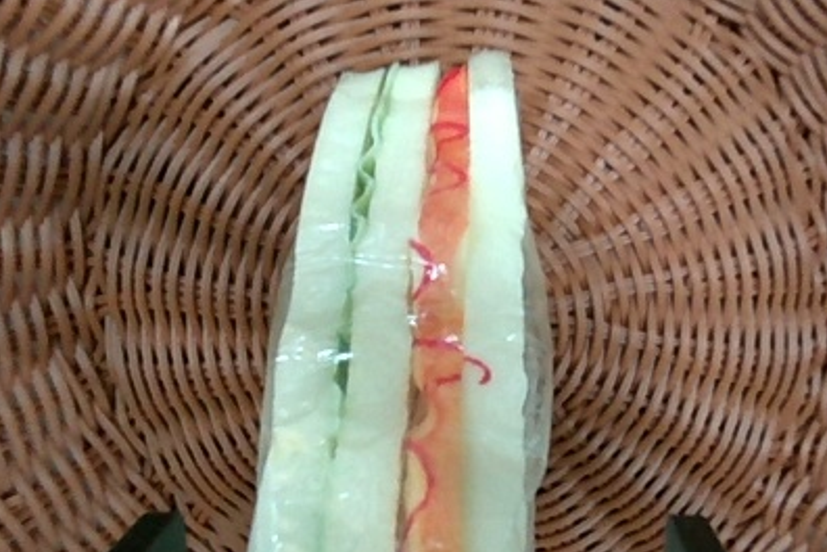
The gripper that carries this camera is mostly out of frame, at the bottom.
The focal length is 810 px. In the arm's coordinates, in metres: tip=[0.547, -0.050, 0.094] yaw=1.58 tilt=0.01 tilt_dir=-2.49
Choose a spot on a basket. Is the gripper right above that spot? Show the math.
Basket: at (794, 199)
Going straight down, the gripper lands at: (431, 527)
Gap right in the picture: about 0.099 m
Gap up in the picture: about 0.060 m
Picture right, in the arm's axes = (cos(yaw), sin(yaw)) = (cos(1.58), sin(1.58)) = (-0.009, 1.000)
Picture up, in the arm's axes = (-sin(yaw), cos(yaw)) = (-1.000, -0.009)
Move = gap right * picture right + gap up * picture up = 0.099 * (-0.009, 1.000) + 0.060 * (-1.000, -0.009) = (-0.061, 0.098) m
New position = tip + move = (0.547, -0.050) + (-0.061, 0.098) = (0.486, 0.048) m
Distance to move = sqrt((-0.061)^2 + 0.098^2) = 0.115 m
Lined up (within 0.02 m)? 0.115 >= 0.02, so no
